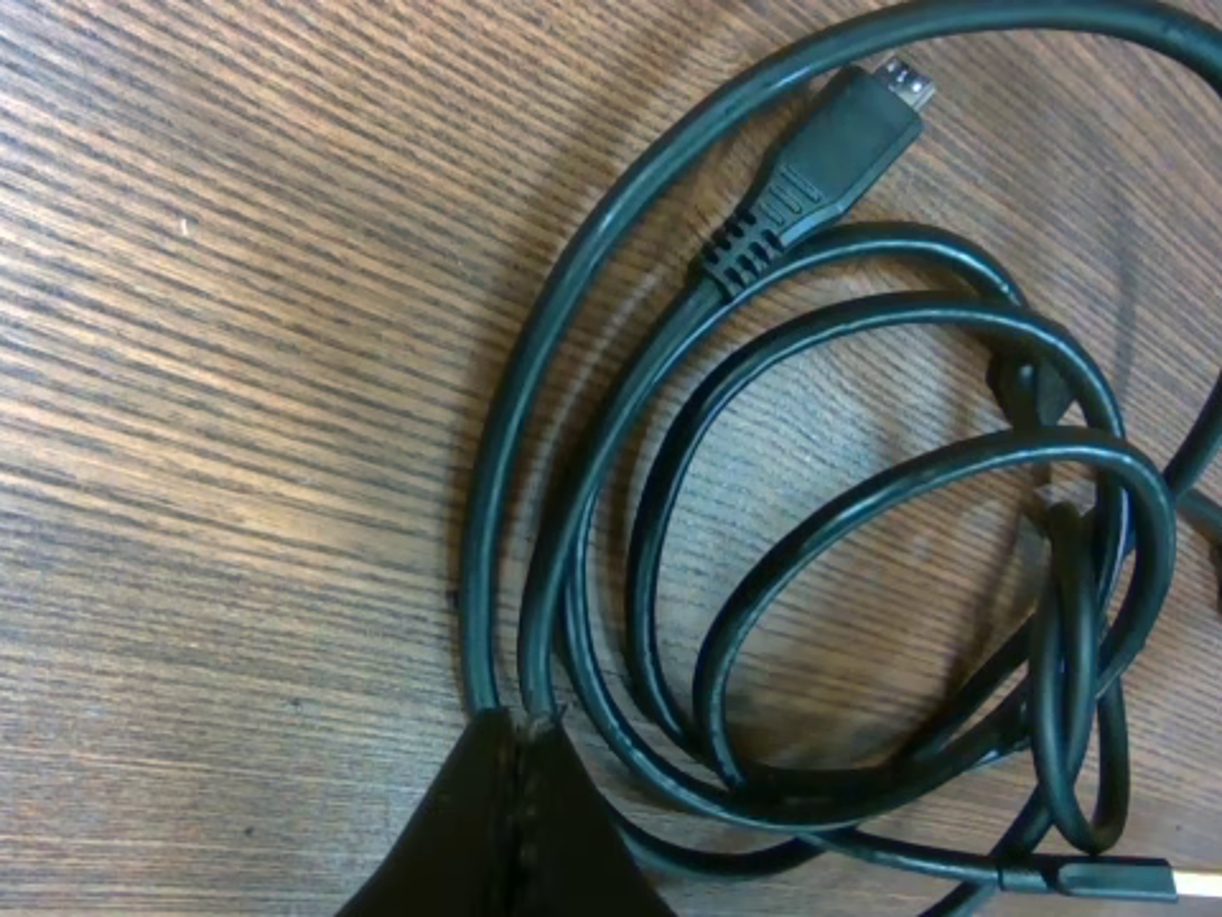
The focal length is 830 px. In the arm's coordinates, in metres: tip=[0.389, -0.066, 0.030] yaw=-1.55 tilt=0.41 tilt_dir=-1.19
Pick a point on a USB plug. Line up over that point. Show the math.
USB plug: pixel (826, 161)
Going straight down, the gripper lands at: (419, 594)
Gap right in the image ≈ 0.061 m
Gap up in the image ≈ 0.067 m
Image right, in the arm's axes = (cos(yaw), sin(yaw)) = (cos(-1.55), sin(-1.55)) = (0.021, -1.000)
Image up, in the arm's axes = (-sin(yaw), cos(yaw)) = (1.000, 0.021)
Move = gap right · image right + gap up · image up = 0.061 · (0.021, -1.000) + 0.067 · (1.000, 0.021) = (0.068, -0.060) m
Target = tip + move = (0.389, -0.066) + (0.068, -0.060) = (0.457, -0.126) m
Length of the move = √(0.068² + (-0.060)²) = 0.091 m
Already lined up (within 0.02 m)? 0.091 ≥ 0.02, so no
